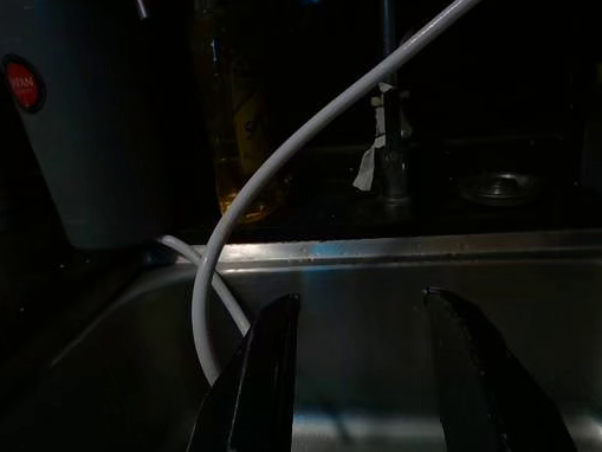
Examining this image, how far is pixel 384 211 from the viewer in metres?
0.46

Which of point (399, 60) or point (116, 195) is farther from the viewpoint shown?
point (116, 195)

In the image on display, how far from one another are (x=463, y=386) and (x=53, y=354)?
34.1cm

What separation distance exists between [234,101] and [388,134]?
0.14 m

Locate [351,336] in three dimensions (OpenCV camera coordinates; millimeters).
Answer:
(46, 100, 430)

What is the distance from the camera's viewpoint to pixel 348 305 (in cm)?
42.0

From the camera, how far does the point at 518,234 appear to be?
394mm

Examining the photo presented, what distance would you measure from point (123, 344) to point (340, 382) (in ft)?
0.65

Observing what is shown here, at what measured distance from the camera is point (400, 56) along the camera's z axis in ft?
1.04

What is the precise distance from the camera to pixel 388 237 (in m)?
0.42

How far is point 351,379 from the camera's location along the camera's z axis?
1.466 feet

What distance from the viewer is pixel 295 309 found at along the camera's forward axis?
10.1 centimetres

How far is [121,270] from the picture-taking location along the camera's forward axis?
443 mm

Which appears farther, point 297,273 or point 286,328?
point 297,273

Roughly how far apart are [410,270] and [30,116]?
34.7cm

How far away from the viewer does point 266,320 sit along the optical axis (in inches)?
3.61

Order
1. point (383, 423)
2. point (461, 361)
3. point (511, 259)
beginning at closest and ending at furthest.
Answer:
point (461, 361) → point (511, 259) → point (383, 423)

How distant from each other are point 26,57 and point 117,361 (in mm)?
254

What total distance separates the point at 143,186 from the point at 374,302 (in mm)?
236

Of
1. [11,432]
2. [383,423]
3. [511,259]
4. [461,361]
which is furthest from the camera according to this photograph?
[383,423]

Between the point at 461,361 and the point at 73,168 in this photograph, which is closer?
the point at 461,361

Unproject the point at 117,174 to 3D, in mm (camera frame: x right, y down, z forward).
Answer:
(-163, -46, 435)

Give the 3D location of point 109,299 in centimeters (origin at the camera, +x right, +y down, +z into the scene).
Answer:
(-16.1, 6.3, 41.1)
